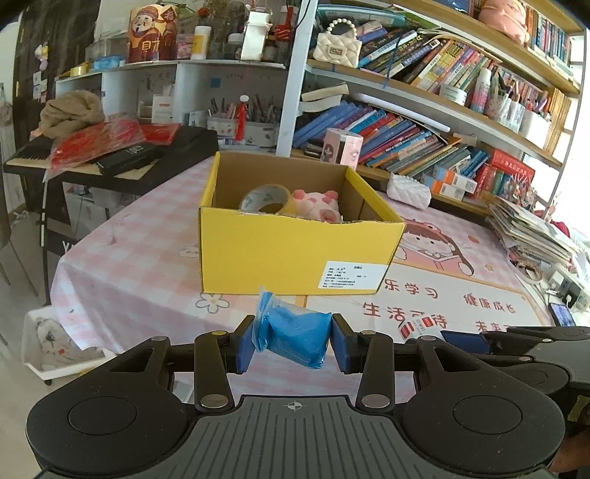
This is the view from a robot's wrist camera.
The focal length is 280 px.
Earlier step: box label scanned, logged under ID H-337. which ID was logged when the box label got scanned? H-337
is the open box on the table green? No, it's yellow.
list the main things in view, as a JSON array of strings ["open cardboard box", "roll of tape", "pink plush toy", "blue packet", "black gripper", "checkered tablecloth", "bookshelf", "books", "red plastic bag", "keyboard instrument", "white bin"]
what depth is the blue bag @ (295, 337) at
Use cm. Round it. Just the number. 13
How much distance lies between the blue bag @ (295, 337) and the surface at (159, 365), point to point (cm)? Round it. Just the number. 7
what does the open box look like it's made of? It looks like it's made of cardboard.
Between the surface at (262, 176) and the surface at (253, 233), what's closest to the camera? surface at (253, 233)
